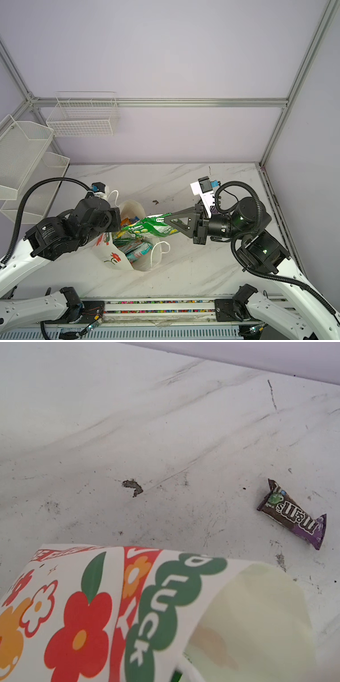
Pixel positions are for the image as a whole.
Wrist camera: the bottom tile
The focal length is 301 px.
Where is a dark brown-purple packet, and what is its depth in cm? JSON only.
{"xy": [292, 515], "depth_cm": 47.9}
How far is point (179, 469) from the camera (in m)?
0.480
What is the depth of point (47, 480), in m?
0.417
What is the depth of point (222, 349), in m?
0.592
